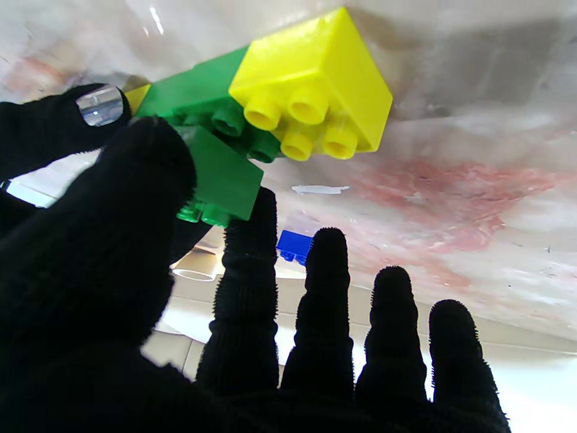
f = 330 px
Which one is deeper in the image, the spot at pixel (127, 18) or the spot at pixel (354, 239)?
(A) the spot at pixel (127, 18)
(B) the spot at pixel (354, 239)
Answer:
(B) the spot at pixel (354, 239)
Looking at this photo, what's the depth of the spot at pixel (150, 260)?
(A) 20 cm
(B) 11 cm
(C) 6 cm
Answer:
(C) 6 cm
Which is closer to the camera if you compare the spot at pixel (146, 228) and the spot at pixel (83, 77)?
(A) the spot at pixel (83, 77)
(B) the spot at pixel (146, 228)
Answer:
(B) the spot at pixel (146, 228)
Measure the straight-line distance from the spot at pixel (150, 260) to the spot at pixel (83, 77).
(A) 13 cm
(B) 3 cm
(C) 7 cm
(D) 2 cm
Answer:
(A) 13 cm
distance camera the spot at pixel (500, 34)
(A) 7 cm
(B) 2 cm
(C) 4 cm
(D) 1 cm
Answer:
(A) 7 cm
